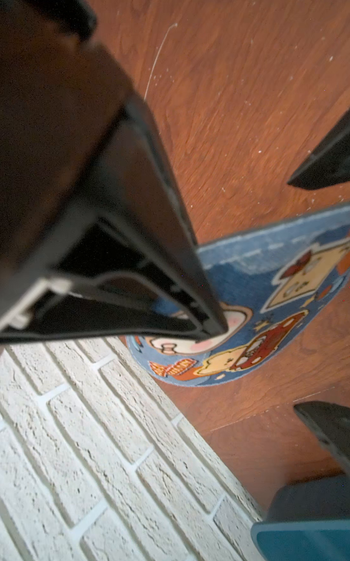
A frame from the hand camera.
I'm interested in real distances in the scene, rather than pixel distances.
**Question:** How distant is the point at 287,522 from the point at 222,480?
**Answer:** 7.3 inches

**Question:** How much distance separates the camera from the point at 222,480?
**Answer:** Close to 14.2 inches.

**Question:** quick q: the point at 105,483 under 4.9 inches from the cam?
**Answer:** Nope.

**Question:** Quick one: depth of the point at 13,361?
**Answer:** The depth is 14.2 inches.

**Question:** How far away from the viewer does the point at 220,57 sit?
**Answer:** Estimated at 7.5 inches.

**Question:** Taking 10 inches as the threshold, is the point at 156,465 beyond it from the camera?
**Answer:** Yep.

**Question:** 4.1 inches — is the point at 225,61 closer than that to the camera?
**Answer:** Nope.

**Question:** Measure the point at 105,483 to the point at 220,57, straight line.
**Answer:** I'd say 20.5 inches.

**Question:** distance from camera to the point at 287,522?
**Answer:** Around 8.2 inches.

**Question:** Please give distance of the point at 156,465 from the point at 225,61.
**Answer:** The distance is about 20.4 inches.

